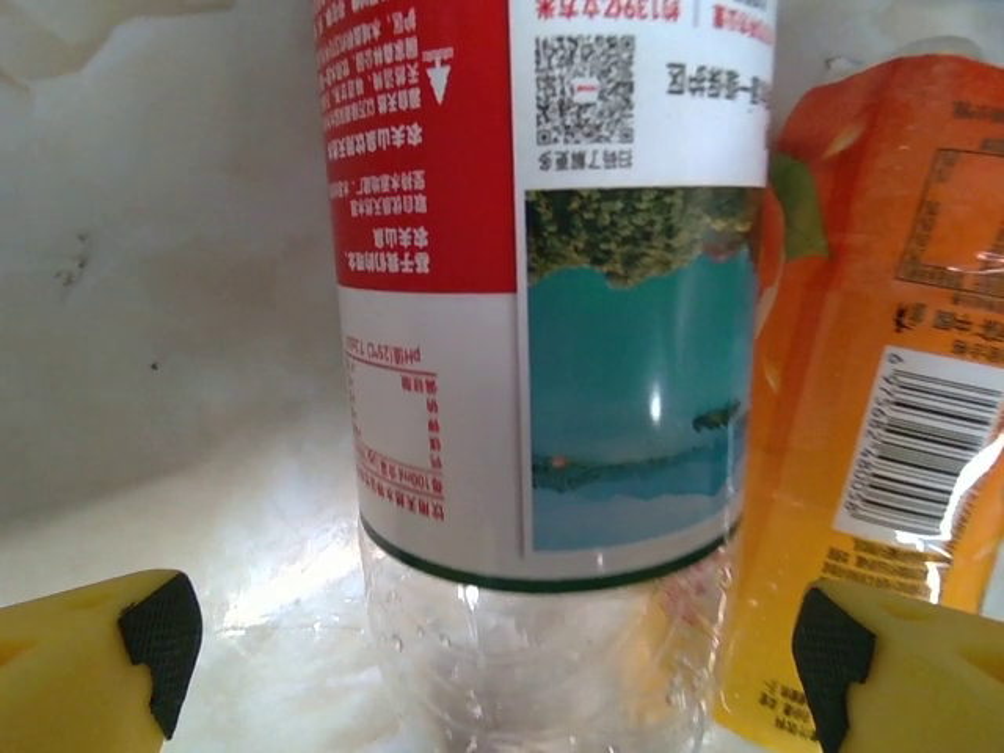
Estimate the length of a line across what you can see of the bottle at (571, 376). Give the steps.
Real span ≈ 5.3 cm
Edge pixels: (347, 376), (747, 376)
Span in the image = 747 - 347 = 400 px
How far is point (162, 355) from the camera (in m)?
0.111
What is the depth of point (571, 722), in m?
0.162
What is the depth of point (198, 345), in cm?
11.2
